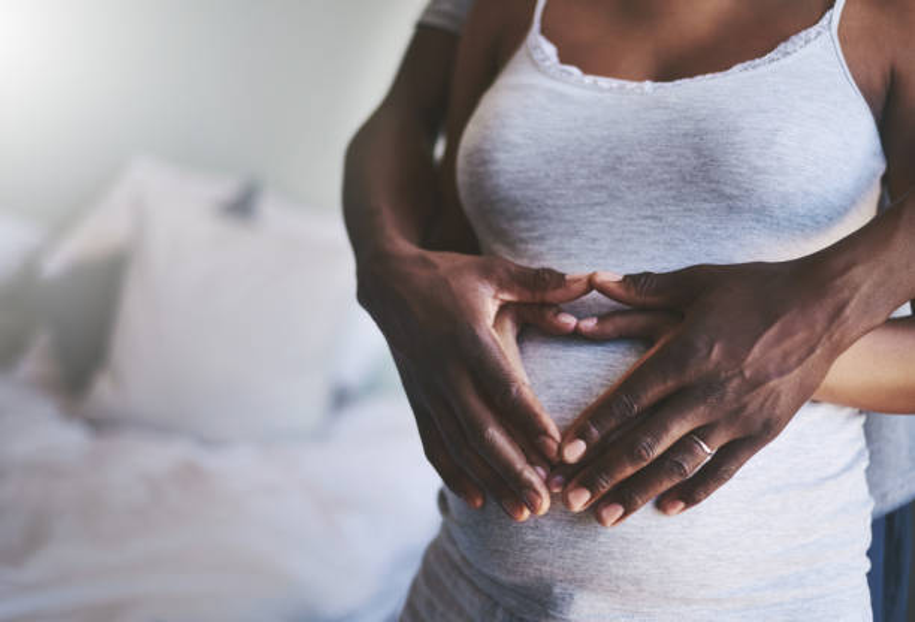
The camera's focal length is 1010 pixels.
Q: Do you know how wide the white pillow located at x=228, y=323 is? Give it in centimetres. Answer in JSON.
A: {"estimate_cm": 50.0}
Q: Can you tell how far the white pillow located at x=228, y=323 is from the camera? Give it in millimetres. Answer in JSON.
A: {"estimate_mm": 1690}
